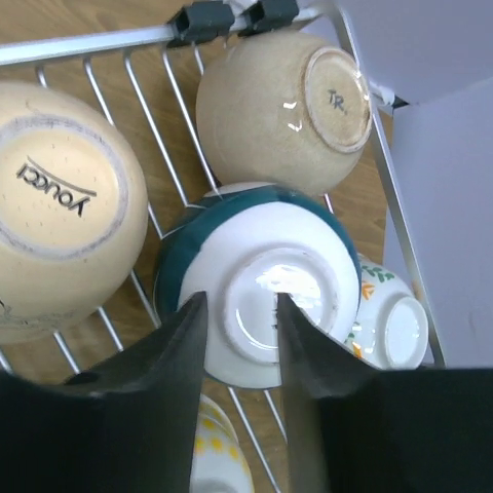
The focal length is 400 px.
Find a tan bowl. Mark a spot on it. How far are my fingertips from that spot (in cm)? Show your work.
Where the fingertips would meet: at (241, 302), depth ≈ 14.9 cm
Tan bowl: at (36, 194), depth ≈ 13.0 cm
Ahead = object depth - fingertip depth = 13.0 - 14.9 = -1.9 cm
Right of the fingertips ≈ -6.6 cm
Down from the fingertips ≈ -3.7 cm
Total distance = sqrt(ahead^2 + right^2 + down^2) = sqrt((-1.9)^2 + (-6.6)^2 + (-3.7)^2) = 7.8 cm
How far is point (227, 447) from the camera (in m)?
0.20
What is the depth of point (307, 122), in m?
0.22
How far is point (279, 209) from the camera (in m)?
0.20
